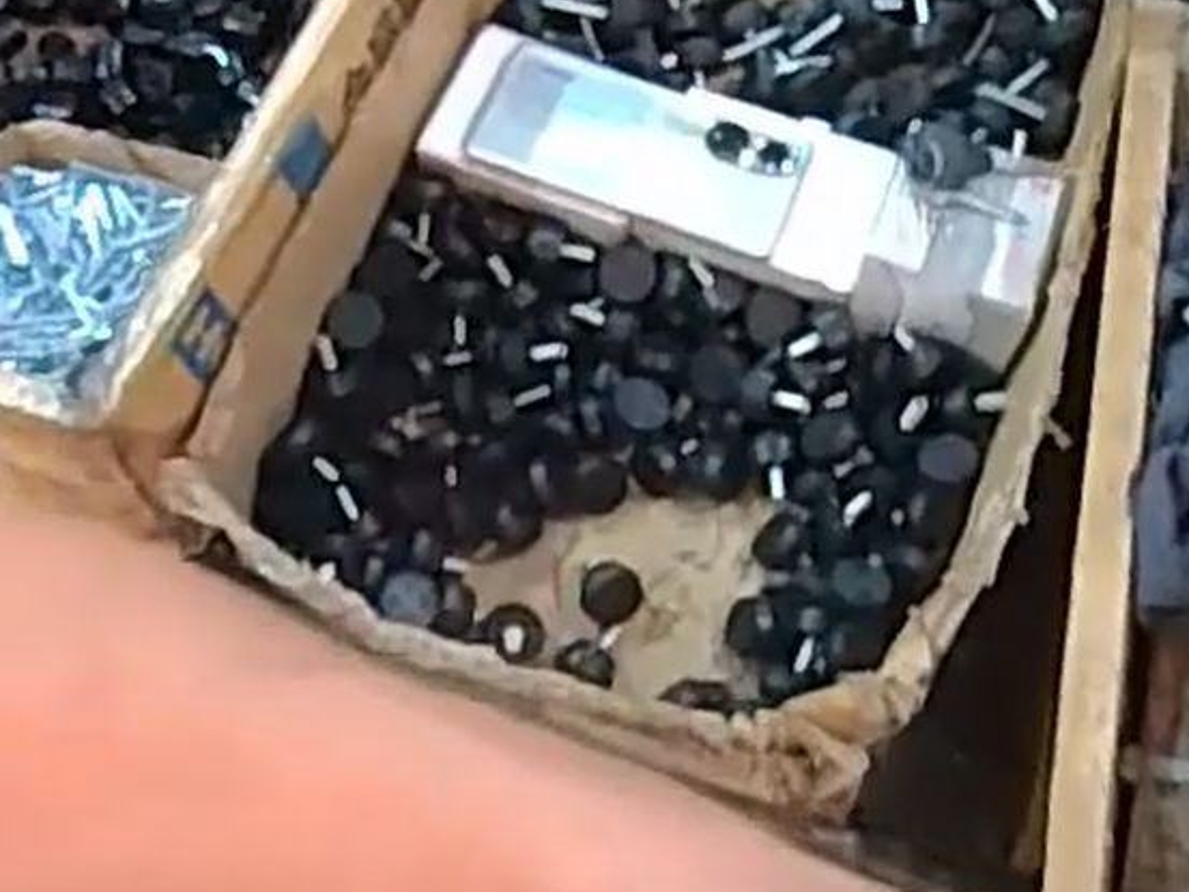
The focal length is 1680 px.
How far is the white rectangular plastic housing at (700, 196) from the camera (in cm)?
81.6
